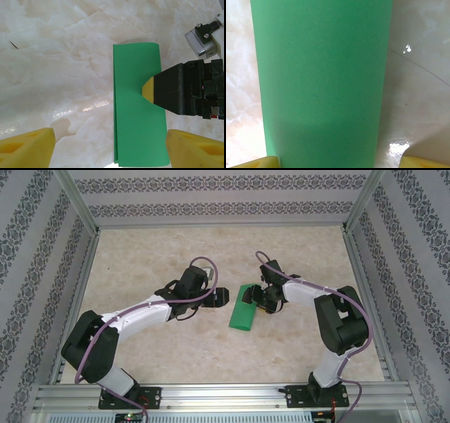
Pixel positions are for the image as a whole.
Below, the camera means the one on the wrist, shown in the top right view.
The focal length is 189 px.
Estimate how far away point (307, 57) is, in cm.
6.7
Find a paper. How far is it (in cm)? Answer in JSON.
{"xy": [322, 87], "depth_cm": 7.0}
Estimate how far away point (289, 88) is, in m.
0.08
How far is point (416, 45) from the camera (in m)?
0.07
